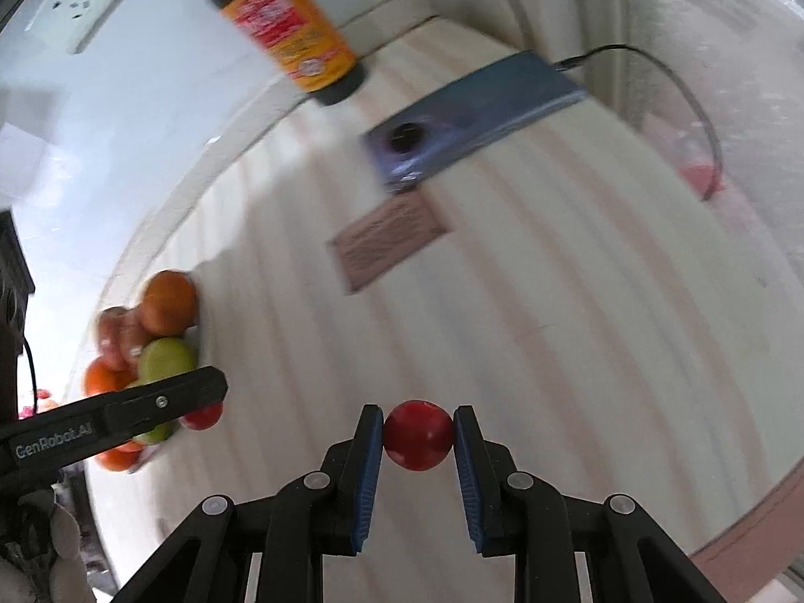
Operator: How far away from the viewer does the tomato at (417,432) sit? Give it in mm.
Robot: 114 mm.
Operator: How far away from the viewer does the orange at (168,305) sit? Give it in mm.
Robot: 211 mm.
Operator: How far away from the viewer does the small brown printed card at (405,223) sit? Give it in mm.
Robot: 205 mm.
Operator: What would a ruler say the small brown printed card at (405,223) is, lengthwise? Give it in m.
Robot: 0.069 m.
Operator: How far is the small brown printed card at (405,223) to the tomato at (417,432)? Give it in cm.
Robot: 13.6 cm.
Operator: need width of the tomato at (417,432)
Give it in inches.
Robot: 1.0 in.
